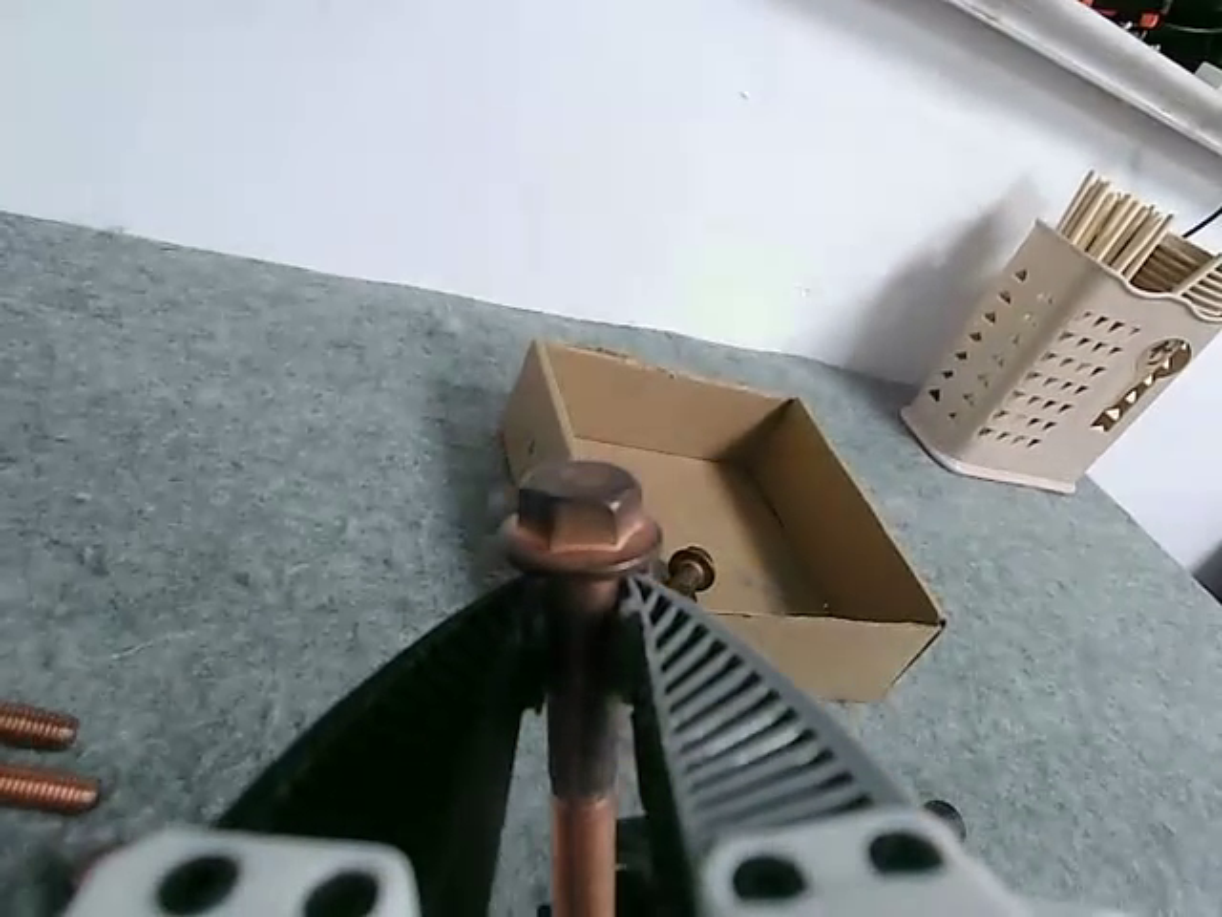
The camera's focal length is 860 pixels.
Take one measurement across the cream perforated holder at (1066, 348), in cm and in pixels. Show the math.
Actual size ≈ 13.7 cm
Opposite edges: (988, 292), (1145, 410)
Size in pixels = sqrt((1145 - 988)^2 + (410 - 292)^2) = 196 px
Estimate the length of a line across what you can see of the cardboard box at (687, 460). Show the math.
Actual size ≈ 21.0 cm
Opposite edges: (531, 346), (931, 640)
Size in pixels = sqrt((931 - 531)^2 + (640 - 346)^2) = 496 px
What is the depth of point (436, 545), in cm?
33.9
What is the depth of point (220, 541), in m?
0.298
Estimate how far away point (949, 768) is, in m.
0.361
